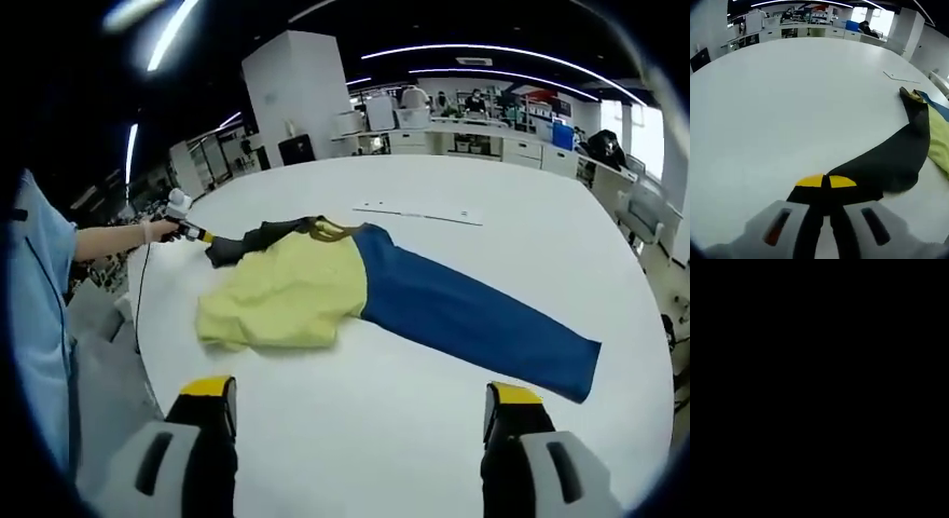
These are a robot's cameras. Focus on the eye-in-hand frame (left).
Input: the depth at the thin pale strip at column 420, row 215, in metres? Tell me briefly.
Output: The thin pale strip at column 420, row 215 sits about 0.453 m away.
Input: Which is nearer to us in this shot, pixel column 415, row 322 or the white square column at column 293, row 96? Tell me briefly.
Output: pixel column 415, row 322
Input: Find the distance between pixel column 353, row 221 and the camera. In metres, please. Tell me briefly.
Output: The camera is 0.483 m from pixel column 353, row 221.
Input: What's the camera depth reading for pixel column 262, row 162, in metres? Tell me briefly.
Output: That's 3.027 m.
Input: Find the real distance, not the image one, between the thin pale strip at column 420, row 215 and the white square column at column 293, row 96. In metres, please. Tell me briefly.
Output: Approximately 2.801 m.
